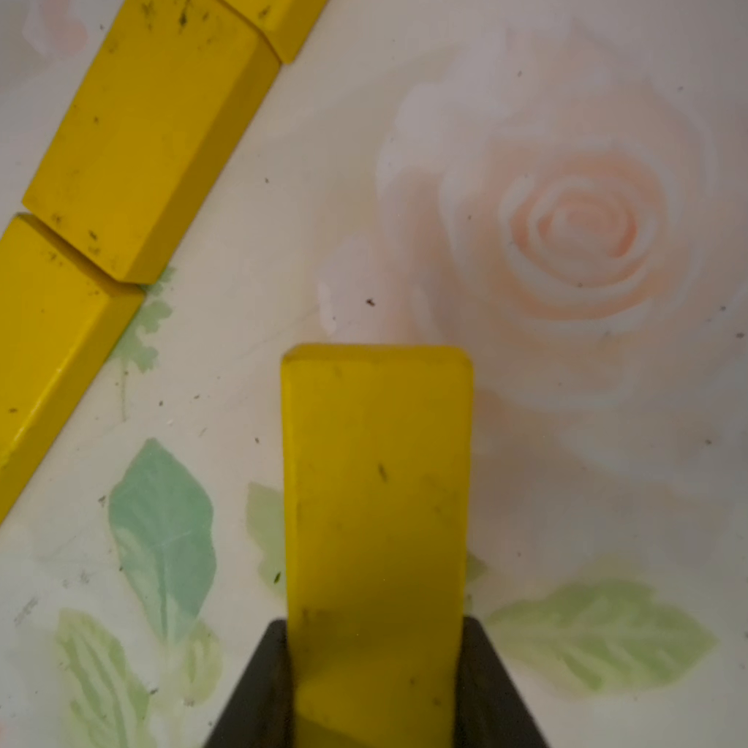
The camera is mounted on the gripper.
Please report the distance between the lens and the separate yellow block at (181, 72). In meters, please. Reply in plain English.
The separate yellow block at (181, 72) has a depth from the camera of 0.111 meters.
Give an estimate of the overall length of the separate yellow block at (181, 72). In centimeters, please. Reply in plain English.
A ruler laid along the separate yellow block at (181, 72) would read about 6.2 centimeters.
